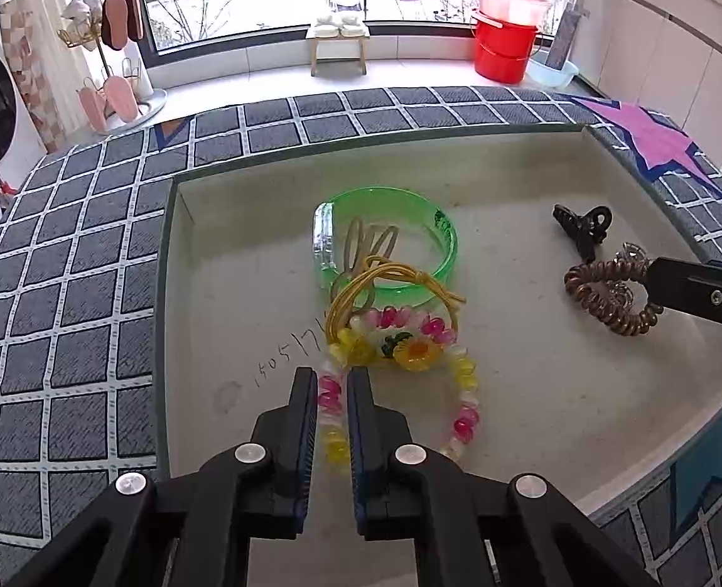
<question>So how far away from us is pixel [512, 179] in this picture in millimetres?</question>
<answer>approx. 237 mm</answer>
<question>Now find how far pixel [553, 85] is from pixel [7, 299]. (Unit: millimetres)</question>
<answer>approx. 2137 mm</answer>
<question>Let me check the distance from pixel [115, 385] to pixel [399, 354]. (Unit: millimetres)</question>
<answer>approx. 134 mm</answer>
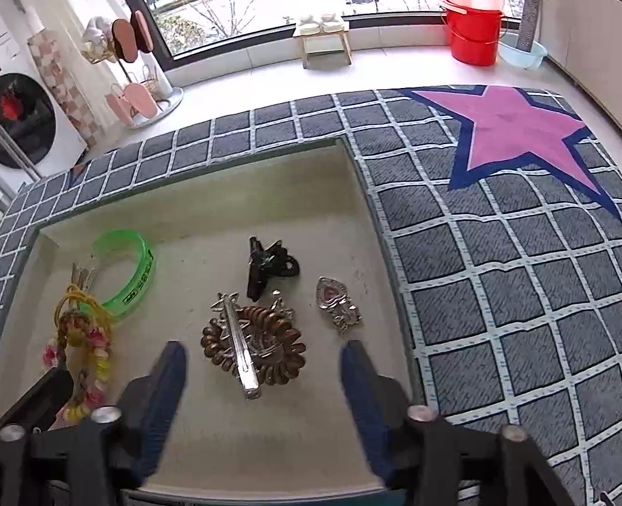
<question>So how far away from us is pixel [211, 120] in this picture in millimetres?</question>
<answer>approx. 334 mm</answer>
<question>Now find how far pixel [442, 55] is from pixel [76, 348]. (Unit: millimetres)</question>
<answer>approx. 1926 mm</answer>
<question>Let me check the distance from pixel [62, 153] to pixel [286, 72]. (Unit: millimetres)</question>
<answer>approx. 1247 mm</answer>
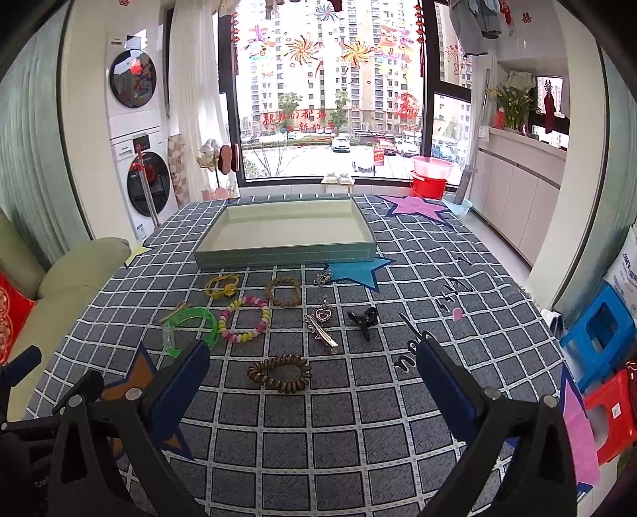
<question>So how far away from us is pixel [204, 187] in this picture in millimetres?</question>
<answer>approx. 1928 mm</answer>
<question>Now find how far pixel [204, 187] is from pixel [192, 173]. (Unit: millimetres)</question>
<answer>approx. 173 mm</answer>
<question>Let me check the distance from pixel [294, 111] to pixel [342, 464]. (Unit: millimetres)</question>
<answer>approx. 2308 mm</answer>
